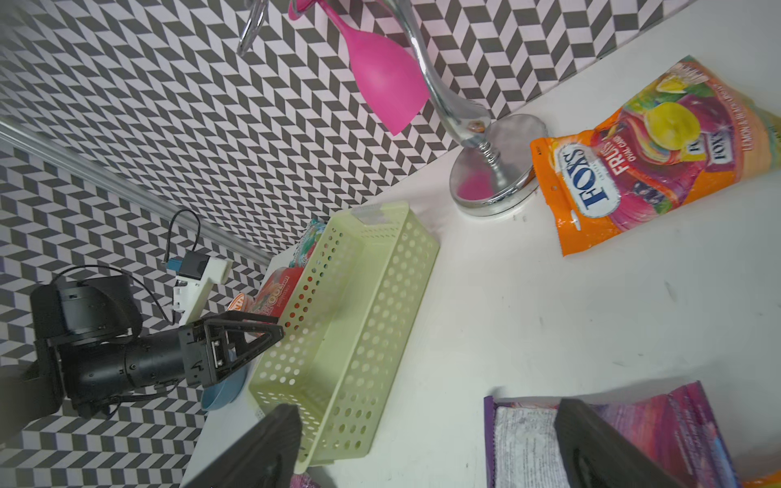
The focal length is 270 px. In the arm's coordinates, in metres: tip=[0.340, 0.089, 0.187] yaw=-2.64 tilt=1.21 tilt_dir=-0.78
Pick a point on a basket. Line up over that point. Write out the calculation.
Basket: pixel (329, 368)
Where the gripper would land: (562, 450)
Offset right in the picture ≈ -0.303 m
Offset up in the picture ≈ 0.107 m
Picture right, in the arm's axes = (cos(yaw), sin(yaw)) = (cos(-2.64), sin(-2.64)) = (-0.877, -0.481)
Picture up, in the arm's axes = (-sin(yaw), cos(yaw)) = (0.481, -0.877)
Move = offset right × picture right + offset up × picture up = -0.303 × (-0.877, -0.481) + 0.107 × (0.481, -0.877) = (0.317, 0.052) m
Goal = tip + move = (0.340, 0.089) + (0.317, 0.052) = (0.657, 0.141) m
Length of the move = √(0.317² + 0.052²) = 0.321 m
Lined up before the move (within 0.02 m)? 0.321 ≥ 0.02, so no
